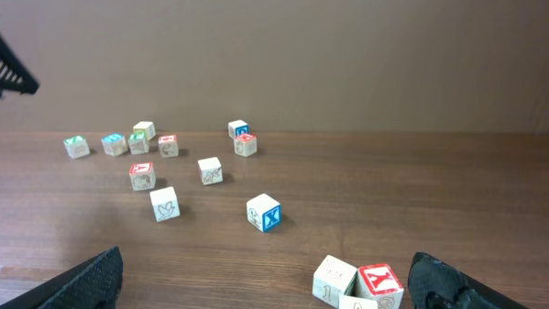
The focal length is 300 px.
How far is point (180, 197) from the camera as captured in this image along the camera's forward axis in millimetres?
417

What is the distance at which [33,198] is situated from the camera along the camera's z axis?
420mm

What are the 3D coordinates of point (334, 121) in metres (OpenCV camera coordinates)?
(0.121, -0.066, 0.605)

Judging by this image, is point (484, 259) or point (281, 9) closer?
point (484, 259)

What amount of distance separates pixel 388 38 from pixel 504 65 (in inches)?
8.44

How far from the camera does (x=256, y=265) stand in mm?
310

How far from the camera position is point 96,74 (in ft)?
1.905

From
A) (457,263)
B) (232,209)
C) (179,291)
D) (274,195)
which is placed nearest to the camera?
(179,291)

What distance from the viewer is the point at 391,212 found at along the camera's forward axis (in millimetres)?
383

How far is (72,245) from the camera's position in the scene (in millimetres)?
338

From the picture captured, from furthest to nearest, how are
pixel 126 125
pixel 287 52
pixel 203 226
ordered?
pixel 126 125, pixel 287 52, pixel 203 226

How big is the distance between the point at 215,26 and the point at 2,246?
0.444m

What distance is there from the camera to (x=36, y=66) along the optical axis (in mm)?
578

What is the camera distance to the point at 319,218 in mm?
374

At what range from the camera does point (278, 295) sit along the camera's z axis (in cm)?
27.8

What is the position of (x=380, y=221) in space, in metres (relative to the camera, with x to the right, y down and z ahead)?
(0.131, 0.083, 0.369)

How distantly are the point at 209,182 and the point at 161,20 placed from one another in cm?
31.2

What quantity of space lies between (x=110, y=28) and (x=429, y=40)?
0.573 m

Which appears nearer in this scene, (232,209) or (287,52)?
(232,209)

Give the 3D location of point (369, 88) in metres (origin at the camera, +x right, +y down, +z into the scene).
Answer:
(0.180, -0.125, 0.569)

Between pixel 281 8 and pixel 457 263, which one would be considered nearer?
pixel 457 263

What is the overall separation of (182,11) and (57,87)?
319 mm

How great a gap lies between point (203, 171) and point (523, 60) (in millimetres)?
579
